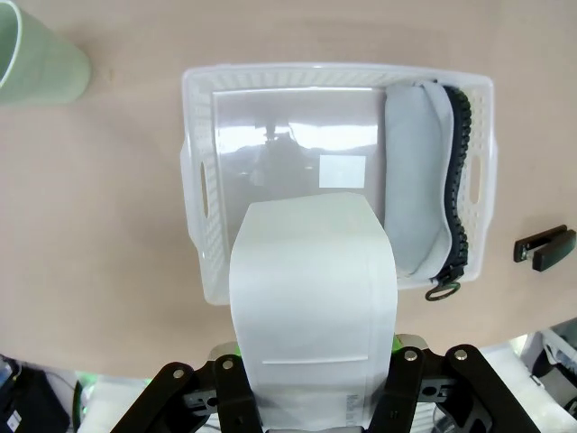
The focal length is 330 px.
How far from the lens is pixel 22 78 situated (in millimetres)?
177

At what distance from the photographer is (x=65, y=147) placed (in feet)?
1.045

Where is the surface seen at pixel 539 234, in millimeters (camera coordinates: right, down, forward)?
(374, 18, 388)

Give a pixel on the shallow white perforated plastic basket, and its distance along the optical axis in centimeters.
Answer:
(191, 118), 25.8 centimeters

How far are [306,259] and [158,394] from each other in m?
0.064

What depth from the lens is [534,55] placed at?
0.316 m

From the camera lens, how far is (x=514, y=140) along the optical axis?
0.349 m

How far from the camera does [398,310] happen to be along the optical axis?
15.99 inches

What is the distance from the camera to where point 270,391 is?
0.095 meters

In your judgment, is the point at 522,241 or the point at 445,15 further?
the point at 522,241

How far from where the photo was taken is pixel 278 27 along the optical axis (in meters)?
0.302

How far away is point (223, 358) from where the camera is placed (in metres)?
0.104

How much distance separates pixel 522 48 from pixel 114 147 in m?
0.531

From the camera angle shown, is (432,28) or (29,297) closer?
(432,28)

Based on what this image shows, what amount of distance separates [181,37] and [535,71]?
1.484 ft

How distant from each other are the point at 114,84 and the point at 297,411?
358mm

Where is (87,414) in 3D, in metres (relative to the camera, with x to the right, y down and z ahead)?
(-0.384, 0.367, 0.462)

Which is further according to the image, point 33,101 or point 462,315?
point 462,315
